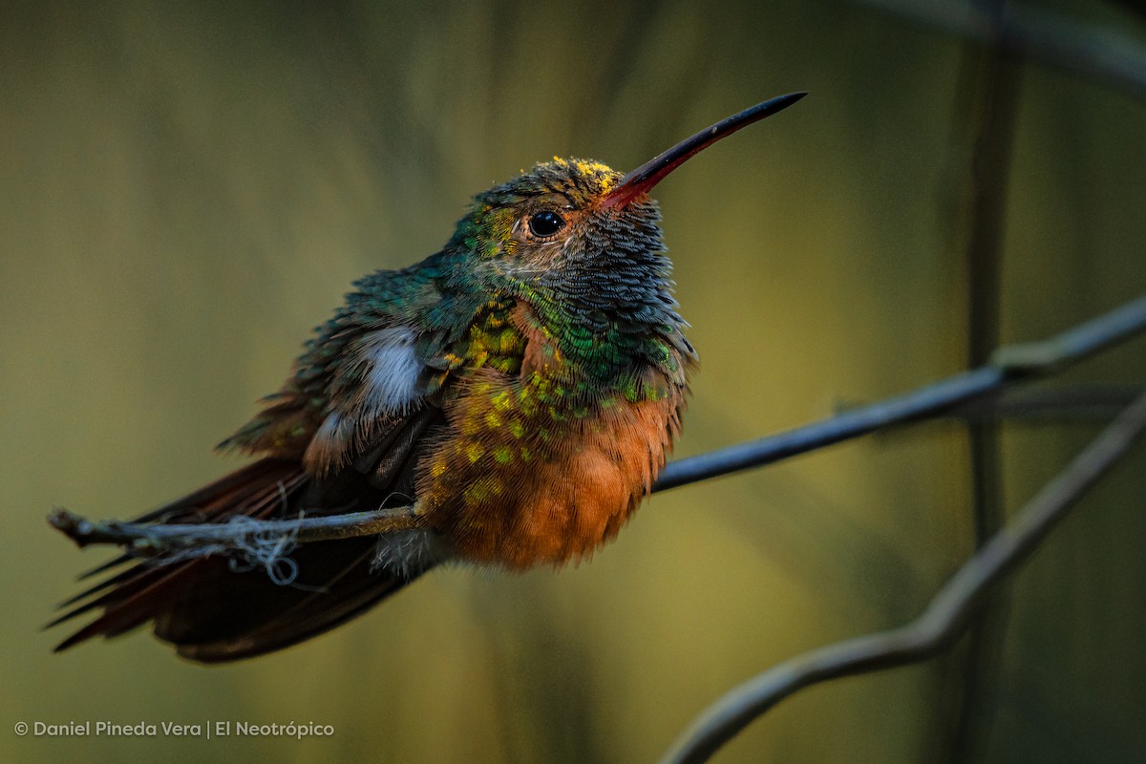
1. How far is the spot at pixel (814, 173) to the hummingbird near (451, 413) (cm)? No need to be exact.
6 cm
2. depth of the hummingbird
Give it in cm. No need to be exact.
9 cm
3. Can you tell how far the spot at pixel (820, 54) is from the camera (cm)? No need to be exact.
12 cm
